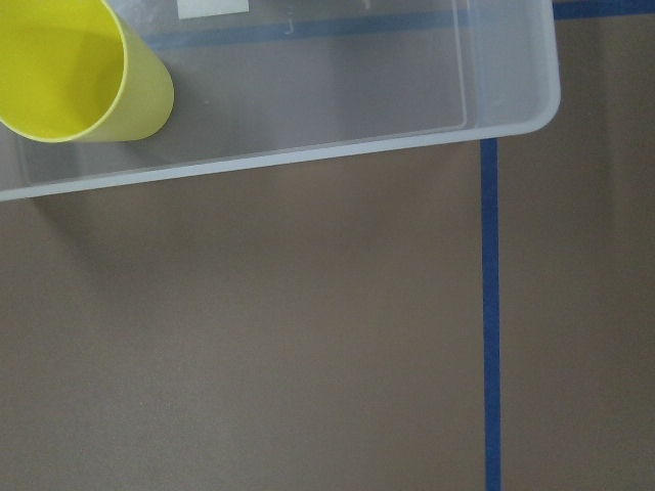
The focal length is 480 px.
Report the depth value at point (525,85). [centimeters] 21.3cm
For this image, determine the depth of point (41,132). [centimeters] 23.8cm
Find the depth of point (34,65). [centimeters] 25.3cm
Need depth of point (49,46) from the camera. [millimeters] 258mm
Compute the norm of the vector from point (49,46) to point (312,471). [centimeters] 30.3cm
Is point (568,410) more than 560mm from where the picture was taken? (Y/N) N
